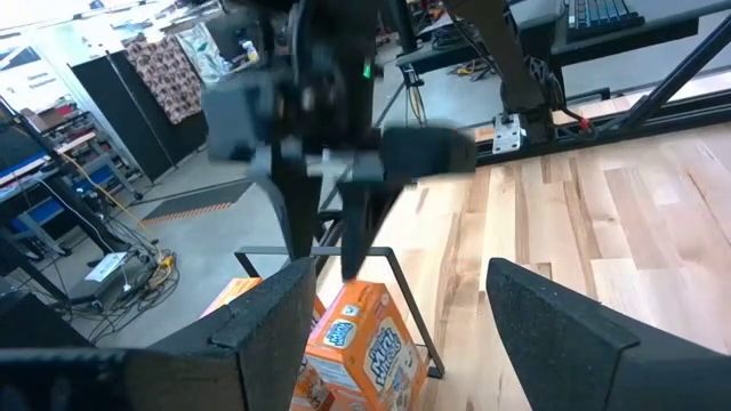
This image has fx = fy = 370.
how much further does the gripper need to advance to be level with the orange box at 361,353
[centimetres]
Approximately 12.5 centimetres.
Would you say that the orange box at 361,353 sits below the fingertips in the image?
Yes.
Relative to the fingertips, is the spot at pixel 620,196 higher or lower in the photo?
In the photo, the spot at pixel 620,196 appears higher than the fingertips.
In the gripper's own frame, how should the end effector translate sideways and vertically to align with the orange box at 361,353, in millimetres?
Shift 16 millimetres to the left and 139 millimetres down.
